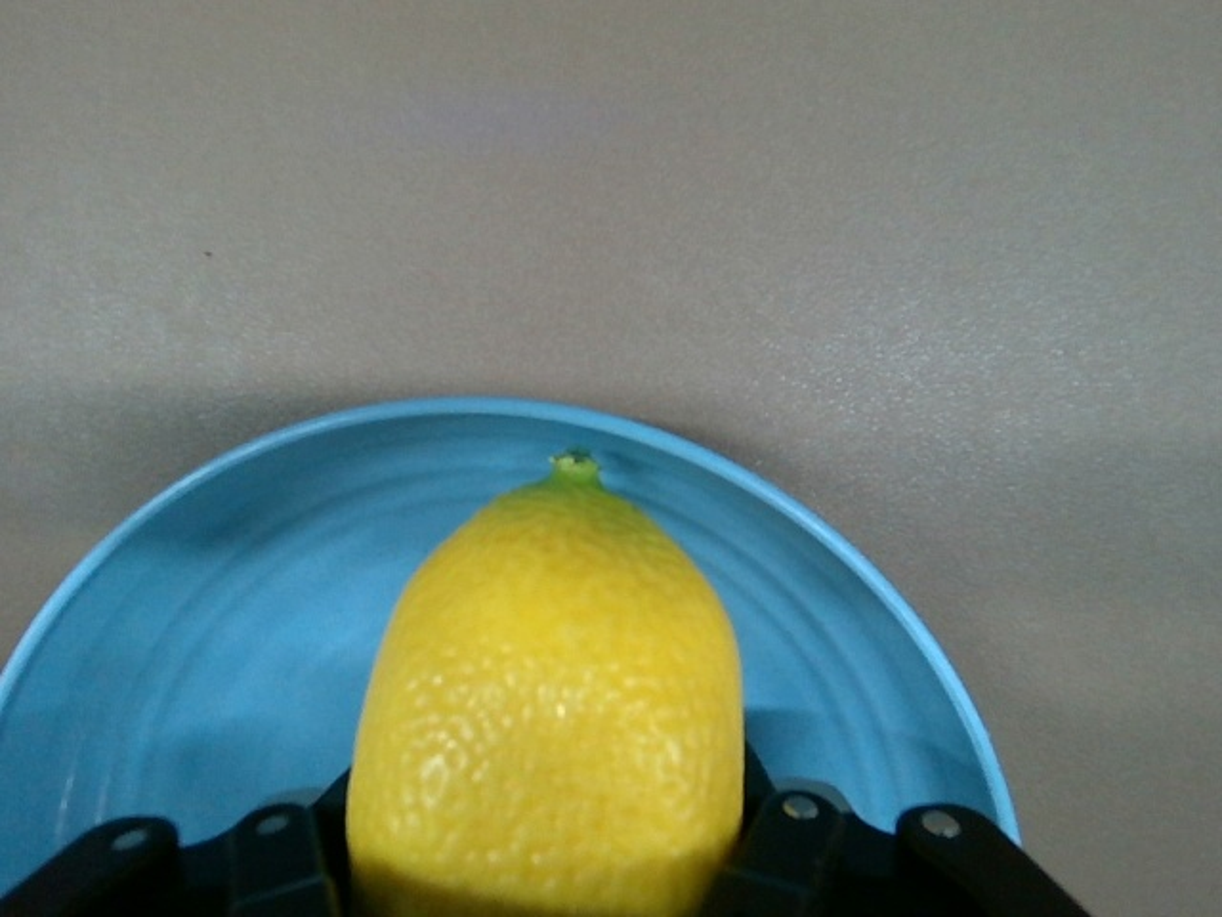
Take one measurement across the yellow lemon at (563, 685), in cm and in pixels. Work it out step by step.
Physical size ≈ 5.5 cm
Edge pixels: (369, 685), (741, 685)
Apparent size = 741 - 369 = 372 px
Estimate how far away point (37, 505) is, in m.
0.16
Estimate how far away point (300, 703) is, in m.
0.15
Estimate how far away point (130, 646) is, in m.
0.14
